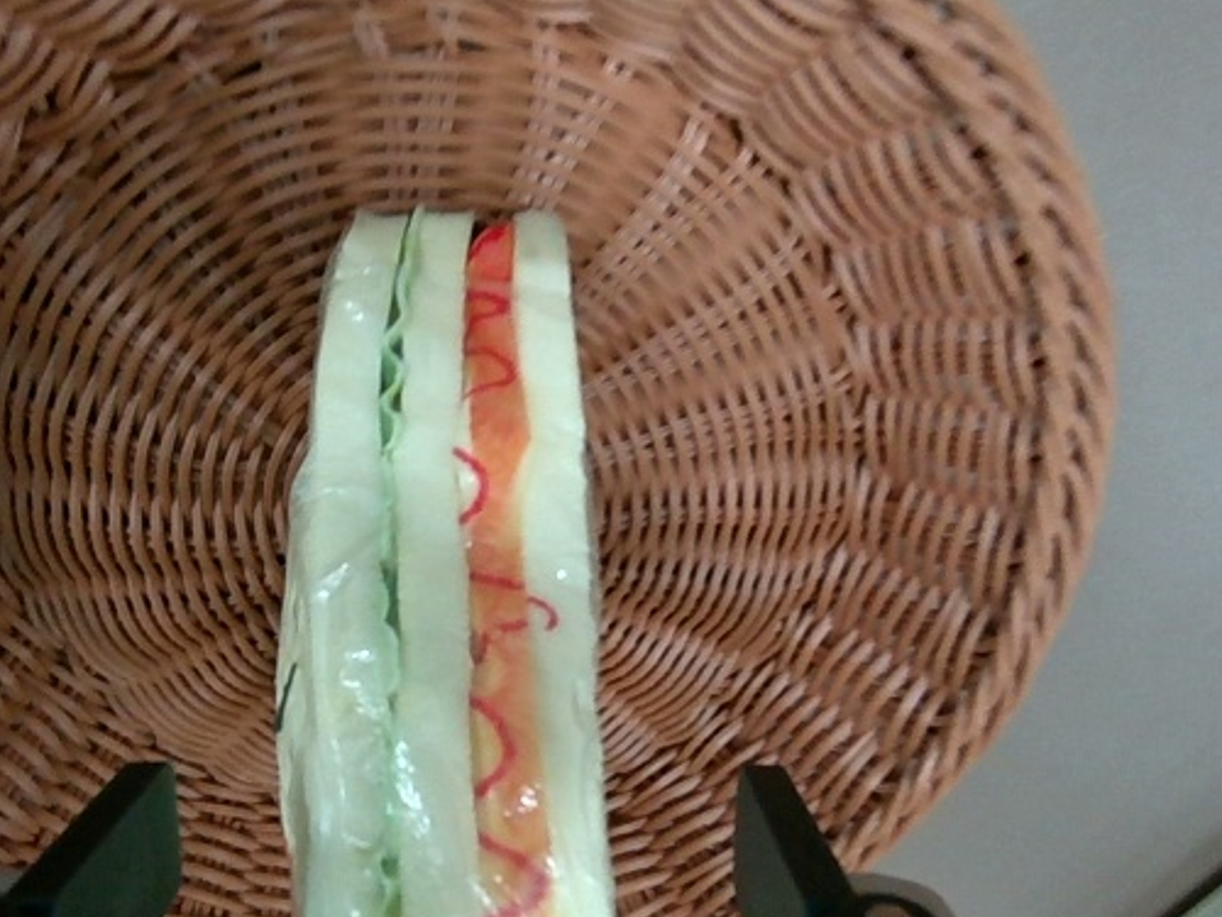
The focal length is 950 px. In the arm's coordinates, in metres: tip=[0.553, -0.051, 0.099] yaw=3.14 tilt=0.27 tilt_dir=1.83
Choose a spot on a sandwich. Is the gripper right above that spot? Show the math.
Sandwich: pixel (450, 683)
Going straight down, the gripper lands at: (464, 778)
Gap right in the image ≈ -0.001 m
Gap up in the image ≈ 0.020 m
Image right, in the arm's axes = (cos(yaw), sin(yaw)) = (cos(3.14), sin(3.14)) = (-1.000, 0.002)
Image up, in the arm's axes = (-sin(yaw), cos(yaw)) = (-0.002, -1.000)
Move = gap right × image right + gap up × image up = -0.001 × (-1.000, 0.002) + 0.020 × (-0.002, -1.000) = (0.001, -0.020) m
Goal = tip + move = (0.553, -0.051) + (0.001, -0.020) = (0.554, -0.071) m
Distance to move = √(0.001² + (-0.020)²) = 0.02002 m
Lined up (within 0.02 m)? 0.02002 ≥ 0.02, so no
